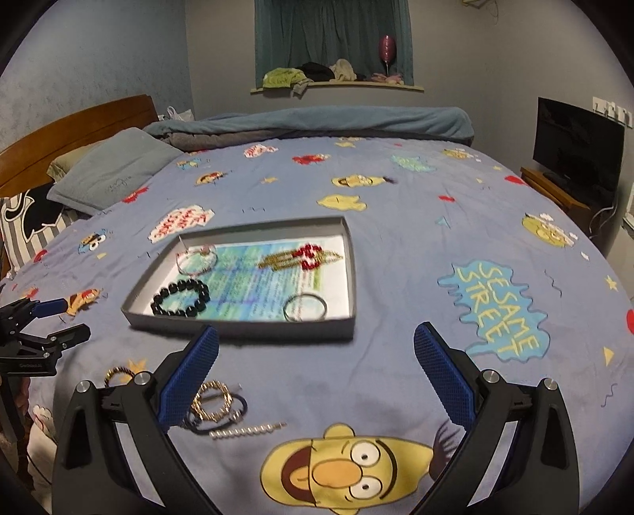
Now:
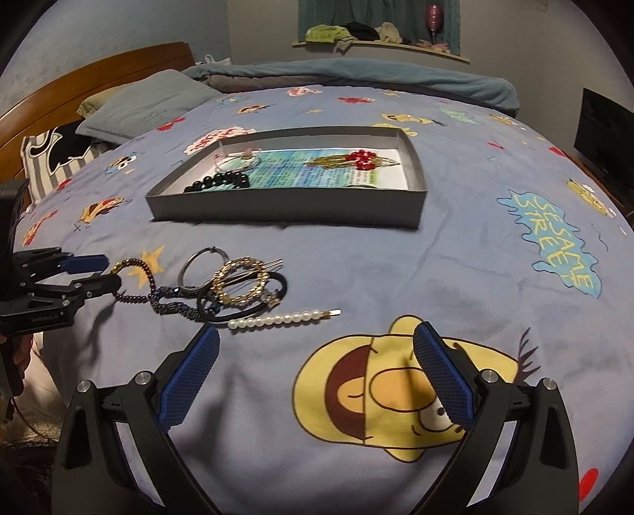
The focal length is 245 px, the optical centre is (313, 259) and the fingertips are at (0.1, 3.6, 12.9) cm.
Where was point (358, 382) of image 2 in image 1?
[304, 470]
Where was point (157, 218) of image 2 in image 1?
[134, 326]
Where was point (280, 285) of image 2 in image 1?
[241, 405]
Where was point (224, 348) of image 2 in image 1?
[210, 449]
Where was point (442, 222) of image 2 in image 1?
[376, 328]
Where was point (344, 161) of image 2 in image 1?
[291, 260]
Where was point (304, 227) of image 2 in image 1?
[257, 347]
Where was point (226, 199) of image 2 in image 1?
[189, 324]
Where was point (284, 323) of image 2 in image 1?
[248, 433]
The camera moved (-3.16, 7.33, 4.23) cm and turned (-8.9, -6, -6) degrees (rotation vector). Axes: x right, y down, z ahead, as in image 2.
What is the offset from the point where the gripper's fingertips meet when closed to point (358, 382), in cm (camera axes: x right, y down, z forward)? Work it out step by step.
In image 1: (304, 470)
Lens distortion: too large to triangulate
Estimated depth ≈ 11.7 cm
Right of the camera ≈ 2.4 cm
Down from the camera ≈ 6.6 cm
From the fingertips = (right, down, depth) − fingertips = (2.4, 6.6, 11.7) − (0.1, 3.6, 12.9) = (2.3, 3.0, -1.2) cm
Between the fingers? no
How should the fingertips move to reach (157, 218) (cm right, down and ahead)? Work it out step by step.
In image 1: (134, 326)
Lens distortion: too large to triangulate
Estimated depth ≈ 24.4 cm
Right of the camera ≈ -18.4 cm
Down from the camera ≈ -4.9 cm
From the fingertips = (right, down, depth) − fingertips = (-18.4, -4.9, 24.4) − (0.1, 3.6, 12.9) = (-18.5, -8.5, 11.5) cm
Between the fingers? no
